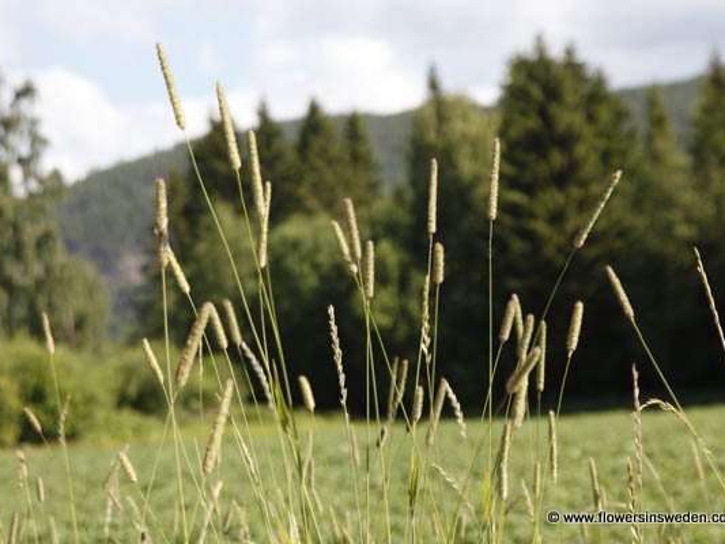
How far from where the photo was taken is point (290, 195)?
4162cm

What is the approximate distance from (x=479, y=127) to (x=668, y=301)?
10335mm

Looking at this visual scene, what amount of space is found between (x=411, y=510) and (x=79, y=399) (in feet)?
62.2

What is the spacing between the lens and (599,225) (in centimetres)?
2468

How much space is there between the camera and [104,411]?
21.0 meters

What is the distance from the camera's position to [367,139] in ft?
162

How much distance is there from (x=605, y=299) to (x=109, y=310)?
2334 centimetres

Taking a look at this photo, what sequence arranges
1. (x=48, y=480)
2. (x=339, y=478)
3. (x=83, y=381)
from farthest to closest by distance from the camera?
(x=83, y=381), (x=48, y=480), (x=339, y=478)

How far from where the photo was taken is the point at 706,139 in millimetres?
42230

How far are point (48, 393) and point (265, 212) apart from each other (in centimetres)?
1860

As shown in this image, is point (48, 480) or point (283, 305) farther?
point (283, 305)

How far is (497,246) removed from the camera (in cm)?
2626

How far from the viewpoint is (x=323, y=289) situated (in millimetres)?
29988

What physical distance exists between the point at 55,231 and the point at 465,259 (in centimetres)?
1251

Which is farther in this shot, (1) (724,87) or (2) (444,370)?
(1) (724,87)

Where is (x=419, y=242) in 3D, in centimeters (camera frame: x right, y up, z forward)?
(186, 95, 2863)

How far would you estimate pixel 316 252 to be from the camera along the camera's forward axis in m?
30.5

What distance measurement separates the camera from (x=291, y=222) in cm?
3322

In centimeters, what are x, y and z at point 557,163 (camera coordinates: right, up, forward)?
(566, 315, 2565)

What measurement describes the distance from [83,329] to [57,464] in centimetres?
2116

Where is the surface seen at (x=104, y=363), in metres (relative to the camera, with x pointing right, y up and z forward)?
(-6.60, -2.35, 22.40)

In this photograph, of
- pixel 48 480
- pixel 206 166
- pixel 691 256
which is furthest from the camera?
pixel 206 166

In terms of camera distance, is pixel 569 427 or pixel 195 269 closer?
pixel 569 427
